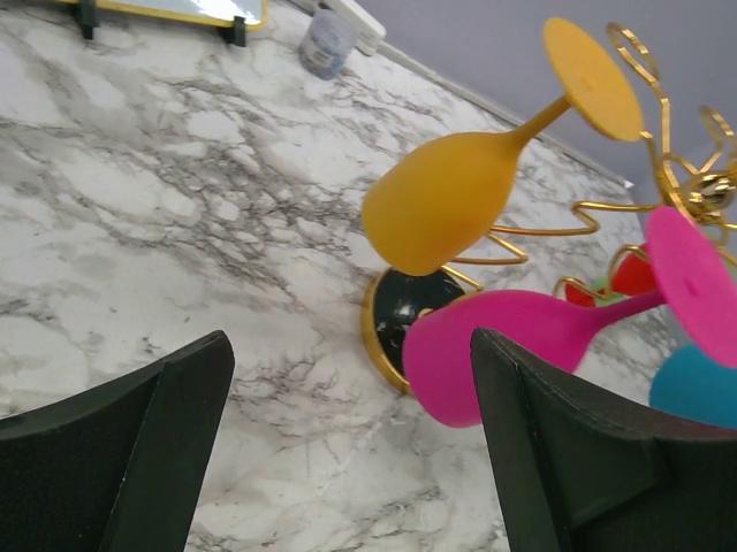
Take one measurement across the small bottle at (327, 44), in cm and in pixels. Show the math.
True size ≈ 5.4 cm
Opposite edges: (307, 33), (347, 56)
Size in the image = √((347 - 307)² + (56 - 33)²) = 46 px
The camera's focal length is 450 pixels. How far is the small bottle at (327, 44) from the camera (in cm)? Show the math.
Distance from the camera = focal length · true size / size in the image = 450 · 5.4 / 46 = 52.8 cm
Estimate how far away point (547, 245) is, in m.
0.708
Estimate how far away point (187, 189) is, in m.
0.420
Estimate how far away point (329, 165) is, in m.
0.528
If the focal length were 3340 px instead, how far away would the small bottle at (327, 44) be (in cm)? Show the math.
Distance from the camera = focal length · true size / size in the image = 3340 · 5.4 / 46 = 392.1 cm
